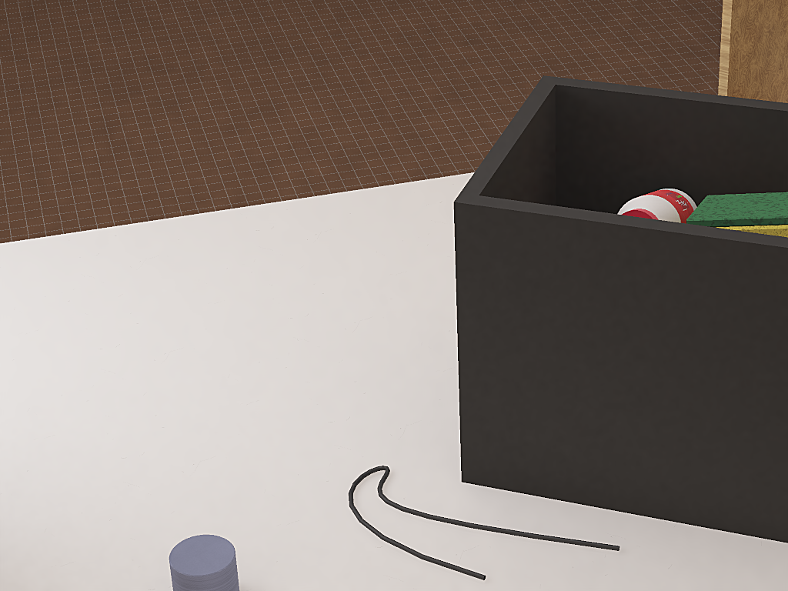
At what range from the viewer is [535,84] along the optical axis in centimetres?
341.2

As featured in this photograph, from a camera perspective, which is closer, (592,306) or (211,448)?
(592,306)

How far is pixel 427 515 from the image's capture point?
4.157 feet

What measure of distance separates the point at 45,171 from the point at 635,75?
1.076 m

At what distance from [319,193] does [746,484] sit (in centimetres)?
191.6

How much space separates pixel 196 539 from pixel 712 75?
2.384 metres

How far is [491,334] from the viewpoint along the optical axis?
4.039 ft

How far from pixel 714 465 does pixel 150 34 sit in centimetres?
263.4

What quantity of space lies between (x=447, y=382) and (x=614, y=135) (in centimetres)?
22.6

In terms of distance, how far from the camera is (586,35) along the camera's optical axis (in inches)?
141.53

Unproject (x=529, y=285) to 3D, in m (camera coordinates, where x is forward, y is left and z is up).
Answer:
(1.202, -0.087, 0.006)

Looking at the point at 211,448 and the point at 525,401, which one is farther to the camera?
the point at 211,448

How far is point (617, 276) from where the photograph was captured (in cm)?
117.5

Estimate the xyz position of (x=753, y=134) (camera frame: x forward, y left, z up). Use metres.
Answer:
(1.301, -0.249, 0.112)

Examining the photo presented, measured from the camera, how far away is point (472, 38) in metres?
3.602

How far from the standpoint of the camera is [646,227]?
1152 millimetres

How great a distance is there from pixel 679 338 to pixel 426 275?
399 mm

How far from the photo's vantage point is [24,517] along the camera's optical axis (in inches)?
50.74

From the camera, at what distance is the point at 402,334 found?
4.828 ft

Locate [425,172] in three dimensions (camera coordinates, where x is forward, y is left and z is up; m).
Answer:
(3.129, -0.053, 0.204)
